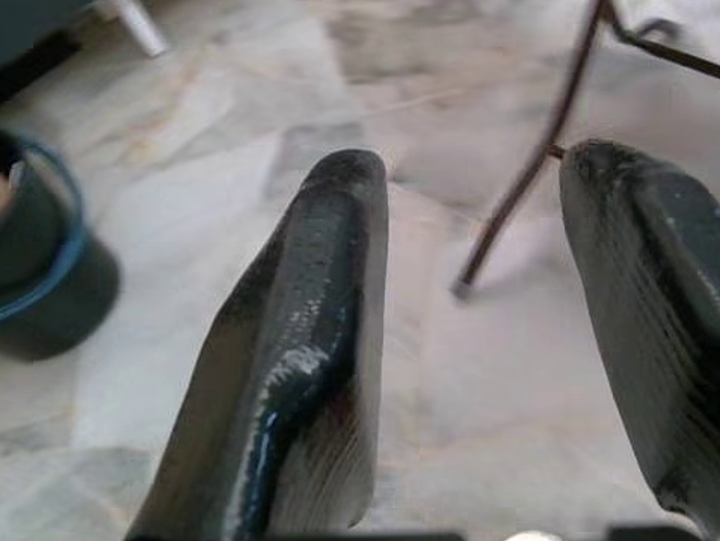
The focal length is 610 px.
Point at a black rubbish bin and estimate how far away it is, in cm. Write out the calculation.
Location: (24, 292)
Endpoints: (27, 141), (27, 358)
Size in the image = 358 - 141 = 217 px
True size: about 32.6 cm
Distance from the camera = focal length * true size / size in the image = 610 * 32.6 / 217 = 91.6 cm
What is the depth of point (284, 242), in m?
0.067
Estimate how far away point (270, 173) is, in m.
1.081
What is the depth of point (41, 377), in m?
0.946
